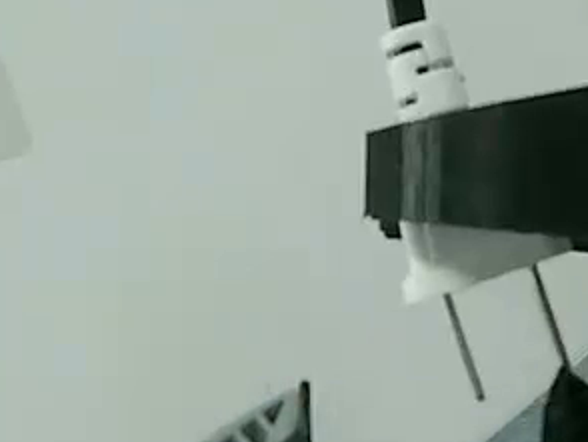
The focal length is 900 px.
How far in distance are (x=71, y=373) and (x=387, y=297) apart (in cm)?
23.1

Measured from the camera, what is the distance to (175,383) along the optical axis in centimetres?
56.8

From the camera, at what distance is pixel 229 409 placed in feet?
1.914

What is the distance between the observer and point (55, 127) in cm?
55.4

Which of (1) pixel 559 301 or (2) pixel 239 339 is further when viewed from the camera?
(1) pixel 559 301

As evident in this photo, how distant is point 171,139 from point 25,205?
0.099 m

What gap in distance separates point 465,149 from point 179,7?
0.523m

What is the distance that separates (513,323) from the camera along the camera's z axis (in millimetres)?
713

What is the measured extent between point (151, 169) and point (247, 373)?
0.144 m

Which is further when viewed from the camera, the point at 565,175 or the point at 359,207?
the point at 359,207

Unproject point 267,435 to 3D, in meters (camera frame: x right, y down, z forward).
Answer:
(-0.003, 0.027, 0.114)

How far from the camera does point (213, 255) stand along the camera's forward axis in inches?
23.34

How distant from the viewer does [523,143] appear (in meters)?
0.094

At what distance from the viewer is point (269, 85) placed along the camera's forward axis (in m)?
0.630

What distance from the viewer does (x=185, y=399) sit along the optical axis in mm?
569

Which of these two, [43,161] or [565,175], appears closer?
[565,175]

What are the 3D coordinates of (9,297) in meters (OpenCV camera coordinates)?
(-0.158, 0.043, 0.528)

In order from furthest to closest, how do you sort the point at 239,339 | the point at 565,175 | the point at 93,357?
the point at 239,339 → the point at 93,357 → the point at 565,175

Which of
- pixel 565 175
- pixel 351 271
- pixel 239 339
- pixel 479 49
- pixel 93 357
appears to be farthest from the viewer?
pixel 479 49

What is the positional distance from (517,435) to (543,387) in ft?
0.238

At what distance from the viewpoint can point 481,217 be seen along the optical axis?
0.102 metres

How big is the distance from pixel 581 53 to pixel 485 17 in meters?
0.100

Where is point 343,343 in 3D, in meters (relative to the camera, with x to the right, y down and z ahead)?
(0.034, 0.086, 0.634)
